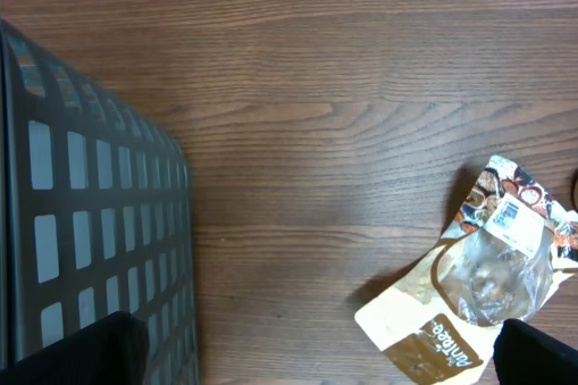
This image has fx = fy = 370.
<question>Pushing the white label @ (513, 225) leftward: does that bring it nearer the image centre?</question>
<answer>Yes.</answer>
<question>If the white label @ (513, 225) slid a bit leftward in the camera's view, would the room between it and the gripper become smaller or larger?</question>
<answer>Smaller.</answer>
